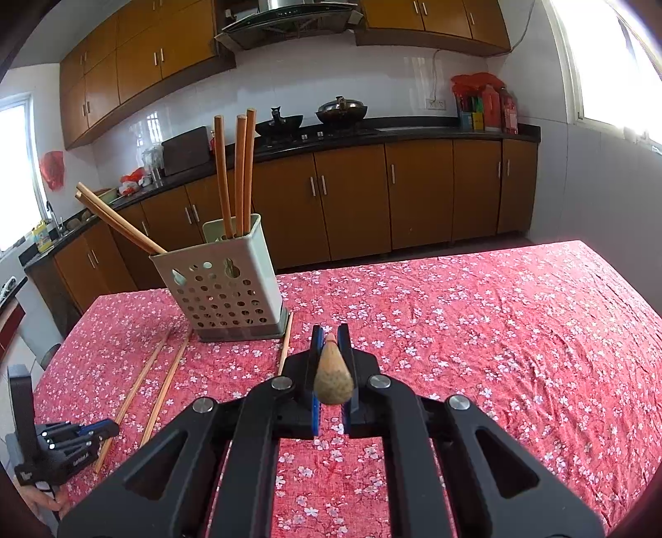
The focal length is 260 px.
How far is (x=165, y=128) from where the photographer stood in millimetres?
1501

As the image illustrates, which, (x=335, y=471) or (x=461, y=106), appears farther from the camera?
(x=461, y=106)

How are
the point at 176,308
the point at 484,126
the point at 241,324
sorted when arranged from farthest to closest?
1. the point at 484,126
2. the point at 176,308
3. the point at 241,324

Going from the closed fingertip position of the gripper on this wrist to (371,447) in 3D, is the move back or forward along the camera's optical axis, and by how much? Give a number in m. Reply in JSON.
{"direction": "forward", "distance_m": 0.048}

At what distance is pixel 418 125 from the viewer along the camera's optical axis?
162.4 cm

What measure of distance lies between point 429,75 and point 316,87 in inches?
34.51

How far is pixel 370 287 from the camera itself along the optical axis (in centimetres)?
36.9

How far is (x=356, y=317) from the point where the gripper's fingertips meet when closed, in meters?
0.196

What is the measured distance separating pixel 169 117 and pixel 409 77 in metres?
1.882

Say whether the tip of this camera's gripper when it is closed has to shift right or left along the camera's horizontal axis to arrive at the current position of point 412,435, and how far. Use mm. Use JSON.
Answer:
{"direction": "right", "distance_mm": 19}

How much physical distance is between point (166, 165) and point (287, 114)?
1.020m

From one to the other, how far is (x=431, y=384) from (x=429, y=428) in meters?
0.188

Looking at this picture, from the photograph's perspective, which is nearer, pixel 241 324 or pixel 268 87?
pixel 241 324

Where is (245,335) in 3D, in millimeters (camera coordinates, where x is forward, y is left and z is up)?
(306, 108, -85)

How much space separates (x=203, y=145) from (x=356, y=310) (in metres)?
1.843

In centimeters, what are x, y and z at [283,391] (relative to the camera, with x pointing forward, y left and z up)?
(7.1, 1.4, -3.7)

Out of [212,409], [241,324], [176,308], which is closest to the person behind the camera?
[212,409]

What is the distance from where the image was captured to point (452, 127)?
1543mm

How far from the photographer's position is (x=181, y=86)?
1304mm

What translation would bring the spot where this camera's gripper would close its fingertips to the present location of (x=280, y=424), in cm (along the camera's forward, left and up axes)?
(-6.9, 1.5, -0.7)

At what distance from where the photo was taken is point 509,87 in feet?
3.953

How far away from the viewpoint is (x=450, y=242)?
158.1 cm

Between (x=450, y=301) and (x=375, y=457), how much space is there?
0.225m

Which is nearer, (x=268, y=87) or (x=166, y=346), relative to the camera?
(x=166, y=346)

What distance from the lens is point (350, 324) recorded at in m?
0.313

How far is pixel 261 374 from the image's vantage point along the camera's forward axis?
0.261m

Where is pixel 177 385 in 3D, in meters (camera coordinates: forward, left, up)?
(0.249, 0.188, -0.143)
